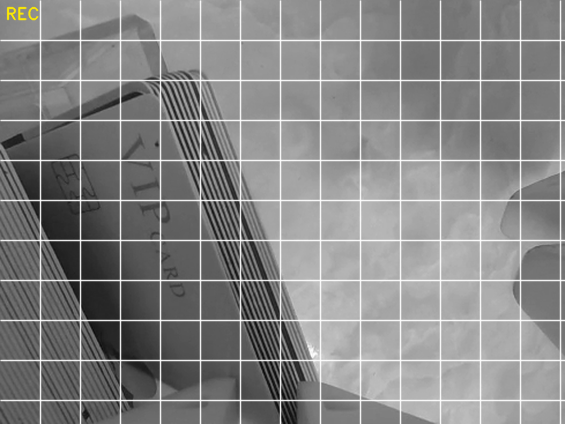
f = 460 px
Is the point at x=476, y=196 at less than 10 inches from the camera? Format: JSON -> {"result": true}
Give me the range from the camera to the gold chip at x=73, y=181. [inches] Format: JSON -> {"result_in": 3.2}
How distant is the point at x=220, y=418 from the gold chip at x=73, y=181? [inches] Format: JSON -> {"result_in": 1.9}
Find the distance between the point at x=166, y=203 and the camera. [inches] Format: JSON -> {"result_in": 3.0}
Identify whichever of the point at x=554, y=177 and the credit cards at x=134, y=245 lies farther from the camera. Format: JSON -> {"result": "point at x=554, y=177"}
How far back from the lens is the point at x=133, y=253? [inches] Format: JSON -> {"result_in": 3.2}
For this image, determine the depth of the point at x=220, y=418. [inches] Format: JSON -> {"result_in": 2.8}
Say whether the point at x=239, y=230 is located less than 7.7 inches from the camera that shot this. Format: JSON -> {"result": true}
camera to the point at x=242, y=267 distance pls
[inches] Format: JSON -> {"result_in": 3.1}
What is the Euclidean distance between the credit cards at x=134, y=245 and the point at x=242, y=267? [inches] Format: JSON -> {"result_in": 0.8}
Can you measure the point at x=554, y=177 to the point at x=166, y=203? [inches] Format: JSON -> {"result_in": 5.5}
